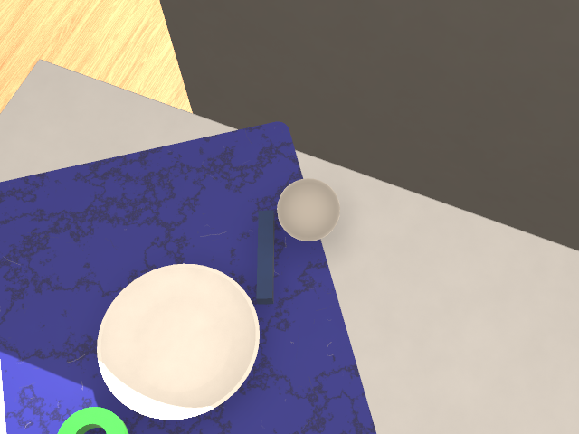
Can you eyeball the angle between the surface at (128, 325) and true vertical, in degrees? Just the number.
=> 66
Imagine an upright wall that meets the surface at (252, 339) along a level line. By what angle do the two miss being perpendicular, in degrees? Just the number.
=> 35
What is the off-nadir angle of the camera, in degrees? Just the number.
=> 26
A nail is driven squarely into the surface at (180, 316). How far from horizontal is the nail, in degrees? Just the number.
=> 90
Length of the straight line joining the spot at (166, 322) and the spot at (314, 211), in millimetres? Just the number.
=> 190
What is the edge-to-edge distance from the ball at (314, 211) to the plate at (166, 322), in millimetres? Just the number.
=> 74
